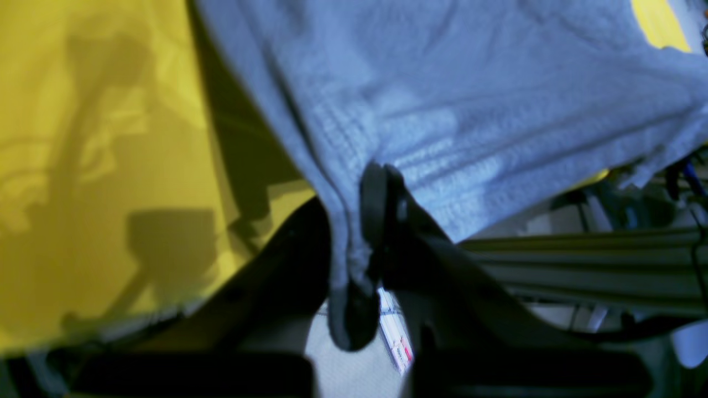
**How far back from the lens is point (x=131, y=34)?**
approx. 19.4 centimetres

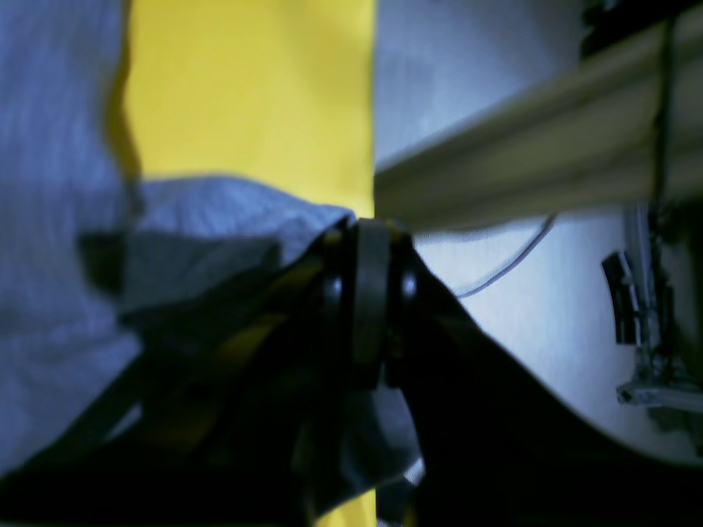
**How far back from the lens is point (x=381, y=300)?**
approx. 9.8 centimetres

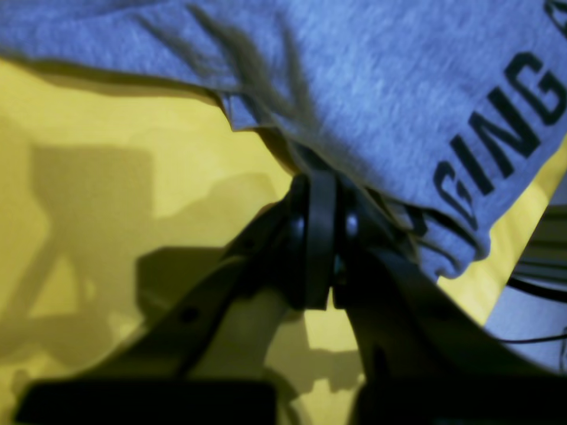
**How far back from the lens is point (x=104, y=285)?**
approx. 14.6 centimetres

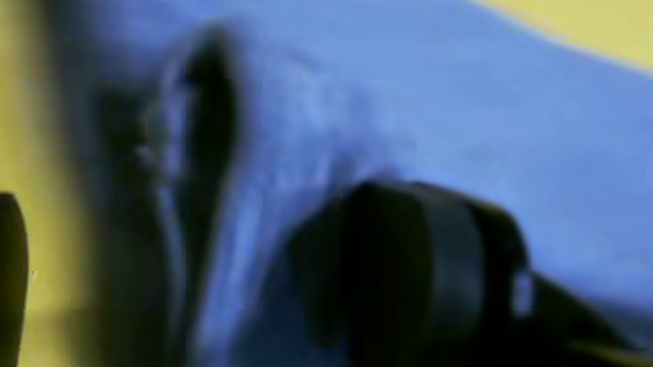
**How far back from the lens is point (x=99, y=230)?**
approx. 11.4 centimetres

